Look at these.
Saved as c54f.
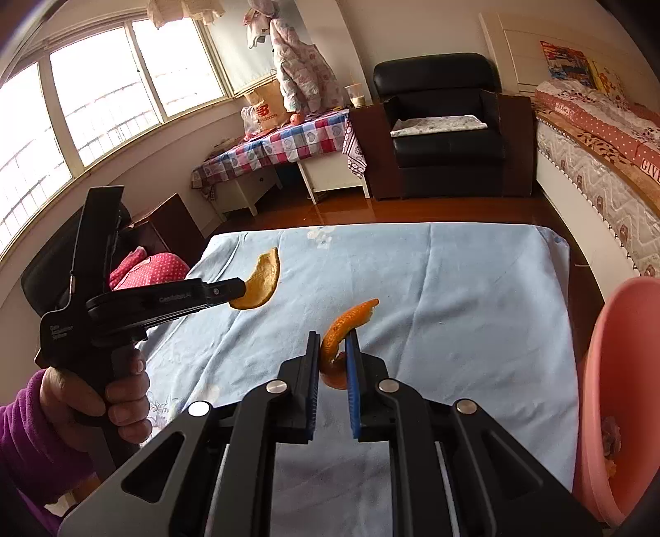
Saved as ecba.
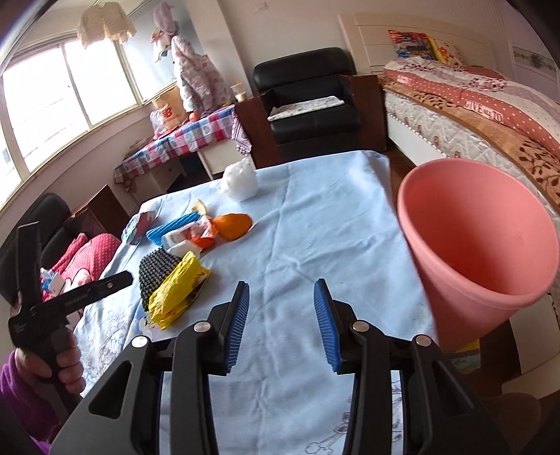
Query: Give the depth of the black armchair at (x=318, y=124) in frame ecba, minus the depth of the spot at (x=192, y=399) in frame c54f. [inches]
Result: 38.1
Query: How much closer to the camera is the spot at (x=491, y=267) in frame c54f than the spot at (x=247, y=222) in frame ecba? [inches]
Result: 2.8
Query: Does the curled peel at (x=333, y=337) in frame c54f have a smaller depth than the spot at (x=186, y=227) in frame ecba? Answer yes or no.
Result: yes
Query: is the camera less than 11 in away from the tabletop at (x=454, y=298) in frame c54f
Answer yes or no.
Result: yes
